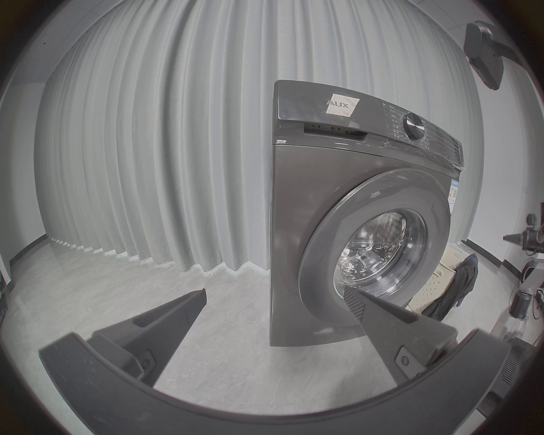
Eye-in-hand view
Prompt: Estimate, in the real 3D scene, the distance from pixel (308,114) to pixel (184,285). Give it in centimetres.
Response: 102.5 centimetres

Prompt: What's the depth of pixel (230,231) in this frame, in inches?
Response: 33.5 inches

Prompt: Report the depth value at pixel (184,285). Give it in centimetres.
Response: 78.5 centimetres

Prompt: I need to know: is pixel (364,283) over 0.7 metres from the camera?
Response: No

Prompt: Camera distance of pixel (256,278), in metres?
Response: 0.887 metres

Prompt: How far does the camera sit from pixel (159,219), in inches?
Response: 33.0 inches

